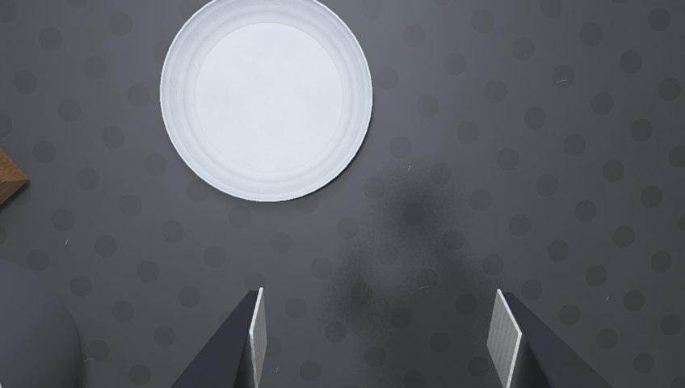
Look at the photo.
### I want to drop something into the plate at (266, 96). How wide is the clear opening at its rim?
14.0 cm.

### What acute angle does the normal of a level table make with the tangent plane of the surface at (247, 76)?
90 degrees.

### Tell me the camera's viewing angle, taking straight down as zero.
5 degrees.

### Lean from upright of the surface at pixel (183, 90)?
63 degrees.

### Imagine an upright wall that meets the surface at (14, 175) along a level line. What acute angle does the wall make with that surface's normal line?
90 degrees.

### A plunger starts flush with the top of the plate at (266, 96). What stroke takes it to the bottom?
1.3 cm.

